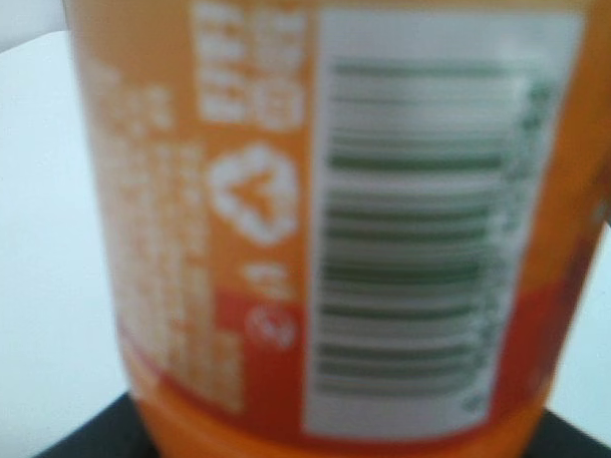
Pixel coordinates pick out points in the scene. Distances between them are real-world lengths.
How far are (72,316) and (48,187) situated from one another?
12.8cm

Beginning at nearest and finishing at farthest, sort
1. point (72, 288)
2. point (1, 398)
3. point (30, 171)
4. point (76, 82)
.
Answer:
point (1, 398) → point (72, 288) → point (30, 171) → point (76, 82)

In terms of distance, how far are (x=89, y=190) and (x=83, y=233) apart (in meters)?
0.048

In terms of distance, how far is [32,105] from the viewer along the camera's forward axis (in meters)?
0.436

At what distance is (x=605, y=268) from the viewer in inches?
11.20

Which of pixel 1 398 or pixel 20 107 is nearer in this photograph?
pixel 1 398

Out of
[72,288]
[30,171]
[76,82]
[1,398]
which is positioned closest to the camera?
[1,398]

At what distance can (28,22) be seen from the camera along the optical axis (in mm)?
602

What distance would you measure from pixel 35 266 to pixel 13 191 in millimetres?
84

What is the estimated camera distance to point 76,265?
0.893 feet

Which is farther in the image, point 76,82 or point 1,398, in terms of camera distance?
point 76,82

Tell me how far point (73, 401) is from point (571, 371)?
0.713 ft

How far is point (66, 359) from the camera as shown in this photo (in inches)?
8.68

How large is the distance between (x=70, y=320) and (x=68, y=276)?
3.4cm

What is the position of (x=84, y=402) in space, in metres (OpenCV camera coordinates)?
(-0.089, 0.070, 0.203)

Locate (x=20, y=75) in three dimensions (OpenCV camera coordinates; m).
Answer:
(-0.283, -0.153, 0.492)

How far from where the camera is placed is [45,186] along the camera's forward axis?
33.3 centimetres

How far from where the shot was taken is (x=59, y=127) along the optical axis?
1.332 feet

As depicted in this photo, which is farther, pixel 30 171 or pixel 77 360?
pixel 30 171

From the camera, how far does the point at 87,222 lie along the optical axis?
0.304 metres

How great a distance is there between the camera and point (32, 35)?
0.612 metres

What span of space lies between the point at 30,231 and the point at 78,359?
11.0 centimetres

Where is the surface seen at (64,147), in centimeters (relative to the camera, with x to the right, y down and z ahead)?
(-18.4, -6.2, 38.0)
